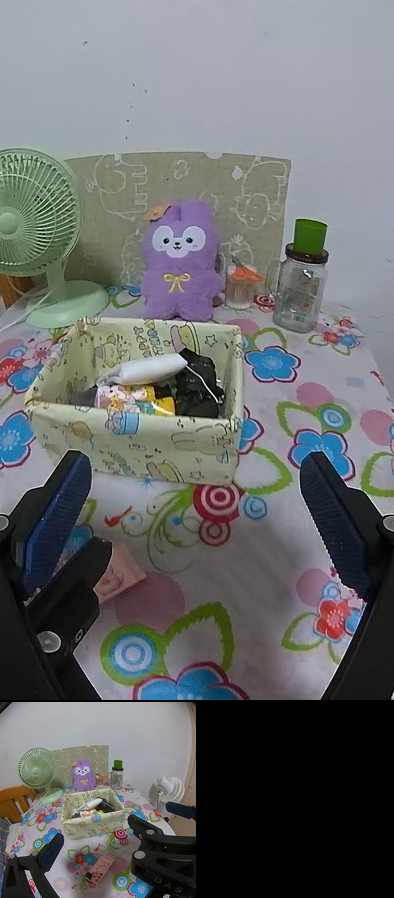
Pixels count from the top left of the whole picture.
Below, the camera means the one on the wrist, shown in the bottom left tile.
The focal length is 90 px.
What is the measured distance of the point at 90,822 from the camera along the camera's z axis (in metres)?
0.256

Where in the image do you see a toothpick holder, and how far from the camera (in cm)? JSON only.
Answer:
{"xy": [100, 780], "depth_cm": 61.0}

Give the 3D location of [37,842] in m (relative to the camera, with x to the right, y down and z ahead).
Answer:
(-0.239, 0.158, 0.277)

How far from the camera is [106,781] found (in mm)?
702

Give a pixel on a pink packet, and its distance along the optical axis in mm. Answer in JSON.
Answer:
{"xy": [99, 869], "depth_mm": 199}

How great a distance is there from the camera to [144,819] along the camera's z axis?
0.365 m

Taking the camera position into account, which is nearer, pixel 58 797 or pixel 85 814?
pixel 85 814

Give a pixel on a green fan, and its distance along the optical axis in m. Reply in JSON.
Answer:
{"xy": [37, 773], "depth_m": 0.360}

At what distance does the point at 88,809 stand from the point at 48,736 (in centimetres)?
56.2

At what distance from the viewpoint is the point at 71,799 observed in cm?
37.6

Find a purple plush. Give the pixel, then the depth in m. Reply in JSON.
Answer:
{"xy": [83, 776], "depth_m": 0.538}

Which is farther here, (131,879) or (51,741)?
(51,741)

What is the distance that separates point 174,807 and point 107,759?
58.9 cm

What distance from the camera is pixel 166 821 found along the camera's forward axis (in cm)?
119.1

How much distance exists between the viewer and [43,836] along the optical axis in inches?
11.95

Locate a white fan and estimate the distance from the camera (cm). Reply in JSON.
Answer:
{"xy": [170, 789], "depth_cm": 60.7}

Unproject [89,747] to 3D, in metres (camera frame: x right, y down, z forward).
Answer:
(-0.060, -0.356, 0.550)

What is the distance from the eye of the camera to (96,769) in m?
0.645

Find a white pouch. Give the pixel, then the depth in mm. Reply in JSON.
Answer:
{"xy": [92, 803], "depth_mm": 311}

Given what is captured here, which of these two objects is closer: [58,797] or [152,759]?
[58,797]

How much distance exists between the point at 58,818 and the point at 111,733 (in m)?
0.619

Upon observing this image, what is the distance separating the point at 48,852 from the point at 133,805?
445mm

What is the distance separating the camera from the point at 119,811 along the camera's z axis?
0.885ft
